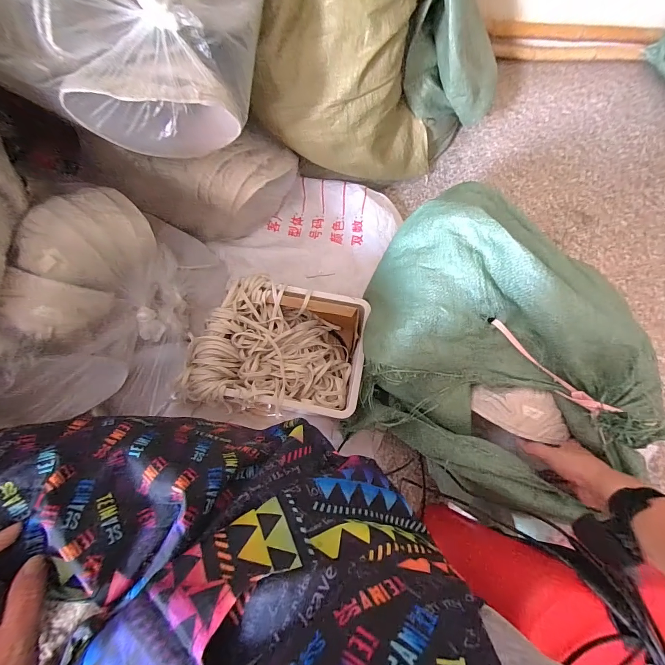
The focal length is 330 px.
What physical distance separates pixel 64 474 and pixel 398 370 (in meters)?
0.405

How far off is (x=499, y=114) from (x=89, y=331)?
1289 mm

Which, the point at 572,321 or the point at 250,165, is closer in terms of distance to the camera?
the point at 572,321

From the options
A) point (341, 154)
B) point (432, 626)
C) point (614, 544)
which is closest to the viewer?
point (432, 626)

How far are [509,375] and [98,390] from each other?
0.698m

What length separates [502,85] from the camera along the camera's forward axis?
1.104 metres

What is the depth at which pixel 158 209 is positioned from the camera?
0.825 metres

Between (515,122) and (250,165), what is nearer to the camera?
(250,165)

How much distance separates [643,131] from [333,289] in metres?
1.143

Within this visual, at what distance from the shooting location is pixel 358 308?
0.659 metres

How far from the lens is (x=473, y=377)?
53.5 centimetres

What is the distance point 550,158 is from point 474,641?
4.104 ft

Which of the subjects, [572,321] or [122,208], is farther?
[122,208]

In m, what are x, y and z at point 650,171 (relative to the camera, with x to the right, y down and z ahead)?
(0.979, -0.495, 1.008)

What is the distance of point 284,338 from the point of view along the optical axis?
676 mm

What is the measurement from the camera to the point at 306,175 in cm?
87.2

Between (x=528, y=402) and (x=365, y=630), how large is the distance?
1.529ft

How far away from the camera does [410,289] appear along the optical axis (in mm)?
530

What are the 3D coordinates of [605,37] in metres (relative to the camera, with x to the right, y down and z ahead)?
(0.902, -0.978, 1.085)

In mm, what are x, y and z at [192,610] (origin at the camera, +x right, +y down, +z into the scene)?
(-89, 177, 209)

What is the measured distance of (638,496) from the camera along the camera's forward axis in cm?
37.7

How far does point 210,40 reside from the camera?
18.63 inches

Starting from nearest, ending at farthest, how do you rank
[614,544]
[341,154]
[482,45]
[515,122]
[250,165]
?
1. [614,544]
2. [250,165]
3. [341,154]
4. [482,45]
5. [515,122]
